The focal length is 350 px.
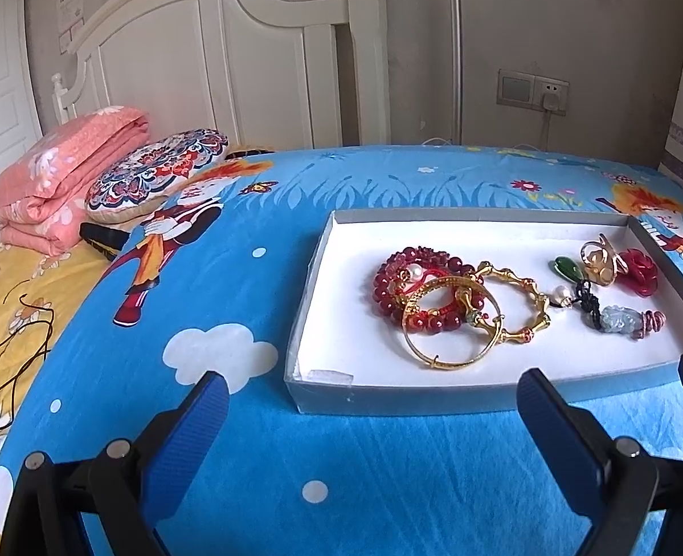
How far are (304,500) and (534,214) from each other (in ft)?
0.907

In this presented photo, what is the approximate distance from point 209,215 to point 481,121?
675 mm

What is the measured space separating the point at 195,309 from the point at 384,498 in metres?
0.197

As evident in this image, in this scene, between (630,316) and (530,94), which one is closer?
(630,316)

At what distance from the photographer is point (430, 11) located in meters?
0.616

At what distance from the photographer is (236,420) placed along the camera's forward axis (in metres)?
0.184

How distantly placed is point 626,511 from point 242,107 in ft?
3.427

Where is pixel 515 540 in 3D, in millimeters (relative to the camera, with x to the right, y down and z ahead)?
(76, 121, 112)

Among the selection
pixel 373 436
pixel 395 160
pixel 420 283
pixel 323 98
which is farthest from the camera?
pixel 323 98

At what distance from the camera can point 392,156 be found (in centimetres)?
46.0

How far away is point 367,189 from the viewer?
0.394 m

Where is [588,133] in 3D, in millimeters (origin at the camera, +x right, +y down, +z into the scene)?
(588, -355, 643)

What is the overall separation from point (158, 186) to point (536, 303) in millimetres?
652

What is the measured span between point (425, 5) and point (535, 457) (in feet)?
2.818

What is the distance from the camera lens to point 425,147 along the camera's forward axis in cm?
48.2

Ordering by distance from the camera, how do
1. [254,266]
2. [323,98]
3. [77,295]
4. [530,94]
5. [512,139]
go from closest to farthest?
[254,266] → [77,295] → [530,94] → [512,139] → [323,98]

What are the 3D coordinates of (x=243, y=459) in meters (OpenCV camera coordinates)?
(-0.054, 0.096, 0.165)

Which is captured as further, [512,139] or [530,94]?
[512,139]

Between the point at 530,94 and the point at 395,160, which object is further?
the point at 530,94

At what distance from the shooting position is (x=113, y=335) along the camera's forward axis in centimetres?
24.9

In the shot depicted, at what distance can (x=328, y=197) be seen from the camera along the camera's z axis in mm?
385

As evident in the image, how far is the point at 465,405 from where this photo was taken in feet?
0.536

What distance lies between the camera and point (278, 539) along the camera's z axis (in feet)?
0.426
